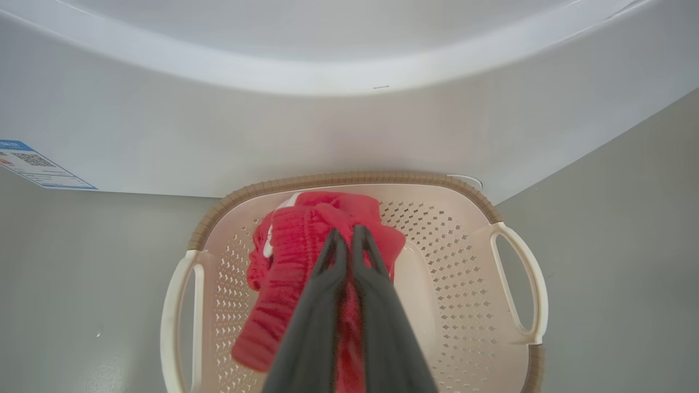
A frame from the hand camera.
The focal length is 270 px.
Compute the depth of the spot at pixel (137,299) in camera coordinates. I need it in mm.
Maybe 307 mm.
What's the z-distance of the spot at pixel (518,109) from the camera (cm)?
21.3 cm.
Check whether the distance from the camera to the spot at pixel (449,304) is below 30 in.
yes
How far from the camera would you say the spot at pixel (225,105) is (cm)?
The depth is 19.8 cm.
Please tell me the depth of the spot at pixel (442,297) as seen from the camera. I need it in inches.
Depth: 11.6 in.
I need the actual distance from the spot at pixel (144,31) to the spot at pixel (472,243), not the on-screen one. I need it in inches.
The distance is about 12.1 in.
